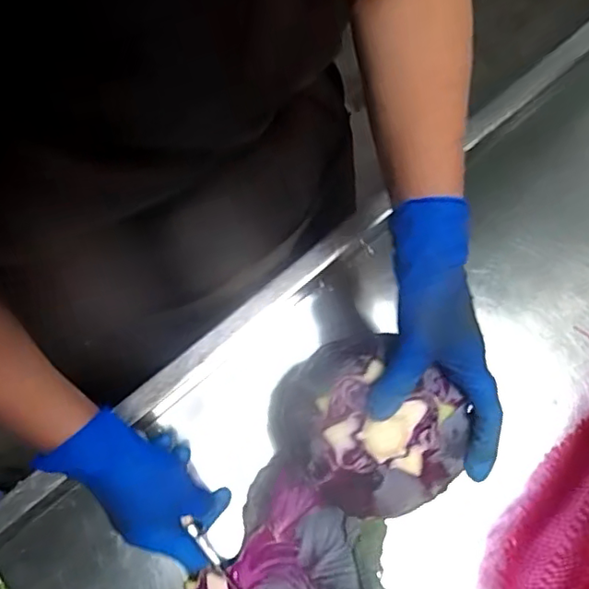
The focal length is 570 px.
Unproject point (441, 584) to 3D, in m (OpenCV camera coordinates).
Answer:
(0.133, 0.263, 0.499)

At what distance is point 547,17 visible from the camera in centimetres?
176.1

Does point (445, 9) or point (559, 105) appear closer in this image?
point (445, 9)

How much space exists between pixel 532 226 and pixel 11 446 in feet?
3.82

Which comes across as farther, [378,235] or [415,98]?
[378,235]

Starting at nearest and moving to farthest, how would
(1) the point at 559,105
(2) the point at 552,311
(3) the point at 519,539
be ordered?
(3) the point at 519,539 < (2) the point at 552,311 < (1) the point at 559,105

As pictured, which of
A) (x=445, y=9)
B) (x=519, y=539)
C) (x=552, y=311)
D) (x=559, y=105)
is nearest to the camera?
(x=445, y=9)

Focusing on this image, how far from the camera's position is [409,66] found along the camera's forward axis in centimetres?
38.9

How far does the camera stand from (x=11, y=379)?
358mm

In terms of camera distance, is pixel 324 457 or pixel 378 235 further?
pixel 378 235

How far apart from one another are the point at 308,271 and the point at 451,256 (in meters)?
0.16

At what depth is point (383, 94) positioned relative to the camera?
39.9 cm

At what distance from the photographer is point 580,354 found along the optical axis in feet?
1.76

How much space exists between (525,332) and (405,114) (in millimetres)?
262

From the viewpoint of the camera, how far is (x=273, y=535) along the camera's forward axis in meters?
0.45

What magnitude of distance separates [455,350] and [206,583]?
0.26 meters

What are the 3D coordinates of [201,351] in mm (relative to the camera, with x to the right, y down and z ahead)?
(-81, 50, 493)

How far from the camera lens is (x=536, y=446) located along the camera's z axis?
51.6 centimetres

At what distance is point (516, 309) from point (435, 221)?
211 mm

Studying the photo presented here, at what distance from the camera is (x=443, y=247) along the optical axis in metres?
0.39

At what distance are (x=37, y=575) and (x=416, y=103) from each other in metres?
0.48

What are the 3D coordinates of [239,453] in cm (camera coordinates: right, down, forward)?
(-6.7, 19.4, 67.9)

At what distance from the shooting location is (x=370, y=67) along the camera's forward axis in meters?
0.40
